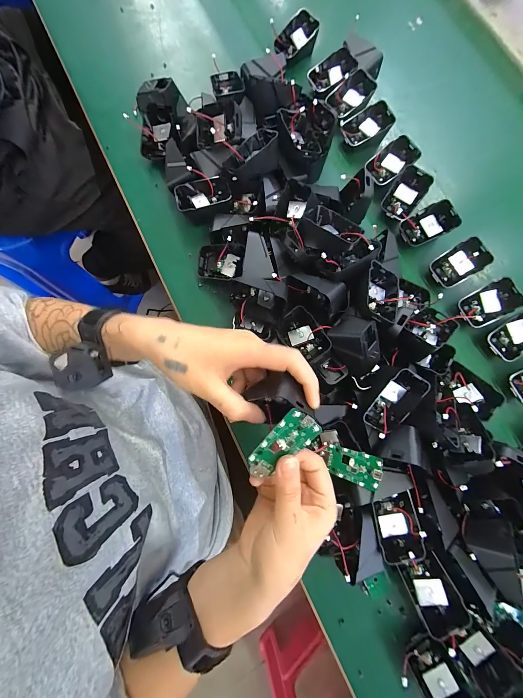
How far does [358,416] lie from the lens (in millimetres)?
319

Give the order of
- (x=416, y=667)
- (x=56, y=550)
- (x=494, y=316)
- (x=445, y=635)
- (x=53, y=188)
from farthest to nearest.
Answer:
(x=53, y=188), (x=494, y=316), (x=416, y=667), (x=445, y=635), (x=56, y=550)

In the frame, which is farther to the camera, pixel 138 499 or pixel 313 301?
pixel 313 301

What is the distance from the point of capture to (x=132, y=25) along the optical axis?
1.452 feet

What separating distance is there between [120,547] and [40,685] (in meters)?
0.071

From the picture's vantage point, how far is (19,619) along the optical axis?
0.519 feet

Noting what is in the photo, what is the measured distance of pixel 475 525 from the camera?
29.2cm

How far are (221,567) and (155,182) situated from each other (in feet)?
1.561

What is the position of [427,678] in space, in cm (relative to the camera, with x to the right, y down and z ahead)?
(16.9, 33.2, 28.8)

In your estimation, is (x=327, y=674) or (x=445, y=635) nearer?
(x=445, y=635)

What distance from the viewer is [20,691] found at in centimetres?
15.2

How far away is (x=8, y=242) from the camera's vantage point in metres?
0.560

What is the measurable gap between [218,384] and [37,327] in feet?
0.715

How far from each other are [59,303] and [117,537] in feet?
0.784

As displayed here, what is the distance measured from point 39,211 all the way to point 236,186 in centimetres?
38.0

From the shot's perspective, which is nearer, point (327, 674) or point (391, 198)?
point (391, 198)

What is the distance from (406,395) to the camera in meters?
0.292

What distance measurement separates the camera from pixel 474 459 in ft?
0.856

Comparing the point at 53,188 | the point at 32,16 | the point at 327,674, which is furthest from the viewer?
the point at 327,674

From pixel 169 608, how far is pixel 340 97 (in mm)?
642

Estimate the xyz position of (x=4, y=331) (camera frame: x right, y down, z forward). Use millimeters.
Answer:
(-226, -17, 245)

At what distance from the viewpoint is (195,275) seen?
1.201 ft

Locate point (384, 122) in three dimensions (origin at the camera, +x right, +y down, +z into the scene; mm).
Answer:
(180, -332, 378)
